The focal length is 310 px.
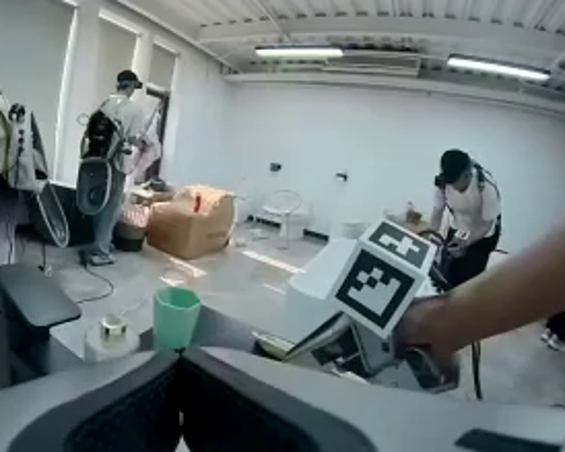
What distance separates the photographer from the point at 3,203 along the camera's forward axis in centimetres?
130.9

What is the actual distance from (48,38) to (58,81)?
0.471 metres

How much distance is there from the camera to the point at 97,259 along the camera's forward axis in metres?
2.295

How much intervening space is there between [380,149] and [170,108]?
10.274 ft

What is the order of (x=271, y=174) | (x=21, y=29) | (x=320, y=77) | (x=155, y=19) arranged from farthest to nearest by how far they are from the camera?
(x=271, y=174), (x=320, y=77), (x=155, y=19), (x=21, y=29)

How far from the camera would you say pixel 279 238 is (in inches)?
181.12

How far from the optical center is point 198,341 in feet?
1.598

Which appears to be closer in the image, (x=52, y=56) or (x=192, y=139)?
(x=52, y=56)

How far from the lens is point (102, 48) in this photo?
2.790 metres

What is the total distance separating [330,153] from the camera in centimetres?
482.7

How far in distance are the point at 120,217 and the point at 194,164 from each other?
7.206 ft

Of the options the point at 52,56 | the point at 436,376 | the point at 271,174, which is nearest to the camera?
the point at 436,376

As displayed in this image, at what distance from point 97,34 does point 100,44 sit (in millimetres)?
155

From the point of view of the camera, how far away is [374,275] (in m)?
0.282

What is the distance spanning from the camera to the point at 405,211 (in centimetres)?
454.3

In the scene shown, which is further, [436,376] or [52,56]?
[52,56]

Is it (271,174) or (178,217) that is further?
(271,174)

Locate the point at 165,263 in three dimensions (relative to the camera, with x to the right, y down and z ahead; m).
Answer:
(-1.043, 0.357, 2.708)

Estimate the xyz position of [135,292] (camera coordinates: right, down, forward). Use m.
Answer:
(-1.024, 0.497, 2.036)

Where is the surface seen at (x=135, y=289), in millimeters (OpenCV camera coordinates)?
(-1041, 489, 2070)

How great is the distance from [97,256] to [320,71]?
3988mm

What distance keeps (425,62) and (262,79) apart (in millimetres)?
2407

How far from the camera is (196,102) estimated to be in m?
4.410
